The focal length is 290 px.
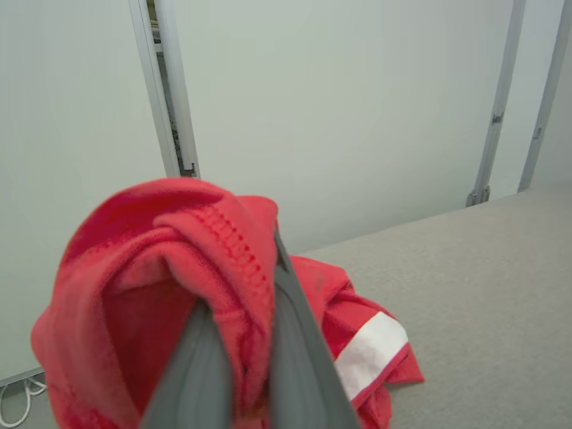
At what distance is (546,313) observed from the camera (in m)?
0.40

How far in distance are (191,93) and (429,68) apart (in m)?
0.68

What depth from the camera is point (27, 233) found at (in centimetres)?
53.3

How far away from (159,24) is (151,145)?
0.23m

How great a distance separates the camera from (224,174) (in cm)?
70.4

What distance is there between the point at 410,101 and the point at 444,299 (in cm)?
64.3

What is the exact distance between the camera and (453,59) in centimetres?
88.2

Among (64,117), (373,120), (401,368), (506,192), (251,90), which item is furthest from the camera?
(506,192)

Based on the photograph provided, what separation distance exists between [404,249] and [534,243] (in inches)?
8.95

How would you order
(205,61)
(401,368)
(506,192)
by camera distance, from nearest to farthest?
1. (401,368)
2. (205,61)
3. (506,192)

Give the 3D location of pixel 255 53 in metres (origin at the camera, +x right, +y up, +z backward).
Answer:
(-0.067, 0.351, -0.623)

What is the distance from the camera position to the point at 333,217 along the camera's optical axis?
0.93 meters

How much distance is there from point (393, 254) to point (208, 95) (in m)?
0.49

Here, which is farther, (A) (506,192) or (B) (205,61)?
(A) (506,192)

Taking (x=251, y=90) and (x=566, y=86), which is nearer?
(x=251, y=90)

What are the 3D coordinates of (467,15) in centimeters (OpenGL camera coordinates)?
(50.8, 55.8, -84.0)

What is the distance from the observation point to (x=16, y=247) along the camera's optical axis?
20.87 inches

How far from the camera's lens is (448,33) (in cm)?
83.7

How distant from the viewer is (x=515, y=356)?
348 mm

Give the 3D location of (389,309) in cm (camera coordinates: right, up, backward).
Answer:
(14.2, -13.1, -41.8)

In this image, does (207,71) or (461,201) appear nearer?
(207,71)

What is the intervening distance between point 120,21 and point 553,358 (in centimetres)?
80.8

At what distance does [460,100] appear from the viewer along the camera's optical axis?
96.8 cm
